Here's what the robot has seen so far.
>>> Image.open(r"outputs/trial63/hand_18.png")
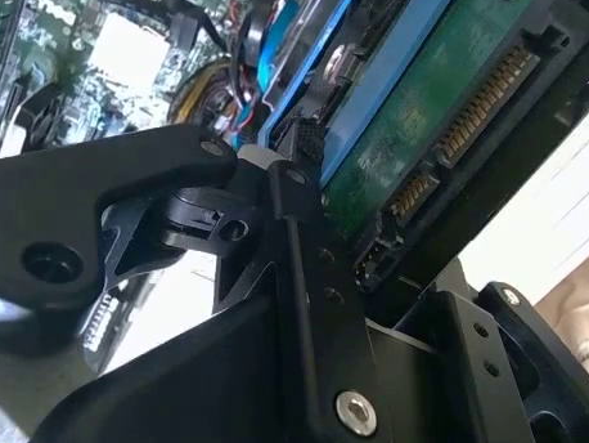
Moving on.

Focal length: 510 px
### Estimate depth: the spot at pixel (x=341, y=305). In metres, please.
0.081 m

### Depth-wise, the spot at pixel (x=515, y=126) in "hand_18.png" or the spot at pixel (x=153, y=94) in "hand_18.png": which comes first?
the spot at pixel (x=515, y=126) in "hand_18.png"

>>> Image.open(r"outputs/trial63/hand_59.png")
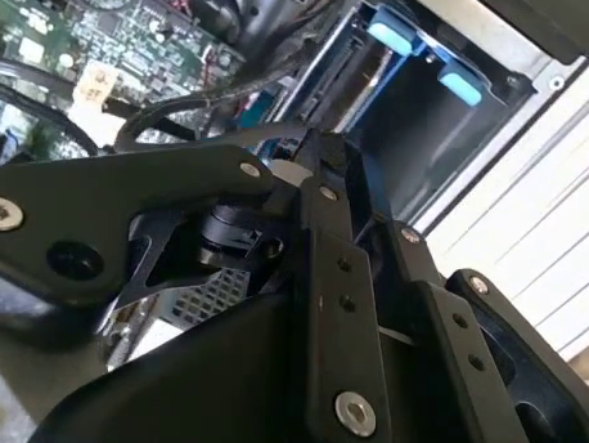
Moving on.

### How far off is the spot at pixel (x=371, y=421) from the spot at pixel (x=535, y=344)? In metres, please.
0.054 m

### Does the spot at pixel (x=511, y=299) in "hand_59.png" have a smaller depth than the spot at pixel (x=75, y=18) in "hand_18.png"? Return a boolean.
false

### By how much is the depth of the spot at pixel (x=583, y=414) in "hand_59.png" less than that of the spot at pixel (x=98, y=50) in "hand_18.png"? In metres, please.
0.269 m

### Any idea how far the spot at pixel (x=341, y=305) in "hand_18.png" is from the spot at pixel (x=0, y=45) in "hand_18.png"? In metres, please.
0.366 m

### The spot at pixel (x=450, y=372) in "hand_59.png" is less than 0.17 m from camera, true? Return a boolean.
true

